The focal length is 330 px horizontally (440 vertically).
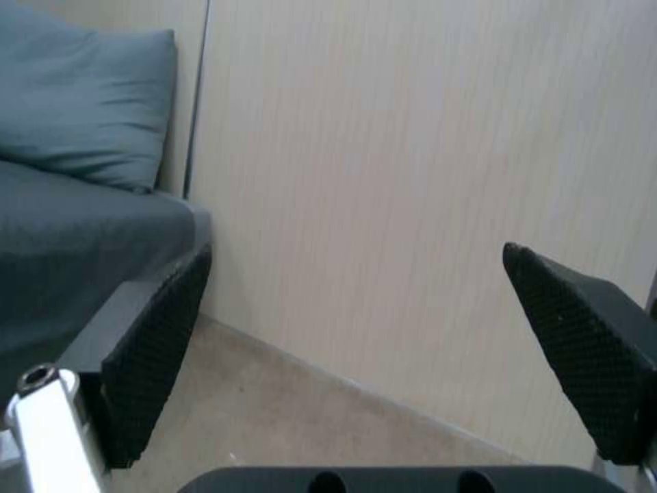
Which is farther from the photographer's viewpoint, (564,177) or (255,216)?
(255,216)

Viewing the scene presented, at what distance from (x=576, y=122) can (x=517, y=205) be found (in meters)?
0.19

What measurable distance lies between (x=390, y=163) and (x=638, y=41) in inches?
22.49

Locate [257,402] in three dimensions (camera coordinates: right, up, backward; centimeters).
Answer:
(-18.2, -29.4, -84.9)

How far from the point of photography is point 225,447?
2.278 ft

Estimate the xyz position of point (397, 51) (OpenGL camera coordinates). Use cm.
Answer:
(18.3, 39.3, -88.7)

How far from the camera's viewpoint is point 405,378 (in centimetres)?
97.9

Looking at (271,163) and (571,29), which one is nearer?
(571,29)

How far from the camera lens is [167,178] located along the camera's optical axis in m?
1.16

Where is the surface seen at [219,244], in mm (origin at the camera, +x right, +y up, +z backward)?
(-371, 10, -1127)

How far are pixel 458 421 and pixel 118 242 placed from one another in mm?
940

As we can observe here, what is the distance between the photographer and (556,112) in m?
0.79

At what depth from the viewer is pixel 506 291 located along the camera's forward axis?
2.858ft

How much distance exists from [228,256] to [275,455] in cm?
55.8

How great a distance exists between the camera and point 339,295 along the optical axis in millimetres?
1013

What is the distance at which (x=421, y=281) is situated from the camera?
3.067ft

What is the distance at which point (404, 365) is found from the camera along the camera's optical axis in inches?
38.41

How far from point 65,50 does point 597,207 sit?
147.3 centimetres

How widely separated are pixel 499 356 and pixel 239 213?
0.83 meters

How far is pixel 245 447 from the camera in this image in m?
0.71
